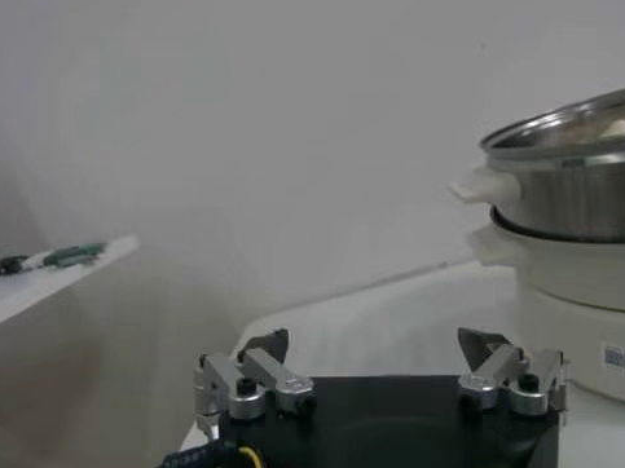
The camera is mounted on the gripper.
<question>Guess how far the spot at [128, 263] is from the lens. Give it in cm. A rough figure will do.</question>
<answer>81 centimeters.</answer>
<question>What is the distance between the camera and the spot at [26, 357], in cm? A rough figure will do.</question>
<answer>89 centimeters.</answer>
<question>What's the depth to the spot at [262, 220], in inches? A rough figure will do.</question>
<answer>29 inches.</answer>
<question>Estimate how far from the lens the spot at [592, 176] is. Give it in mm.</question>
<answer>272 millimeters.</answer>
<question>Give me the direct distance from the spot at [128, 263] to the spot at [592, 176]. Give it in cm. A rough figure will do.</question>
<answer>75 centimeters.</answer>
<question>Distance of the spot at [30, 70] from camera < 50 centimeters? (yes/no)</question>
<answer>No.</answer>
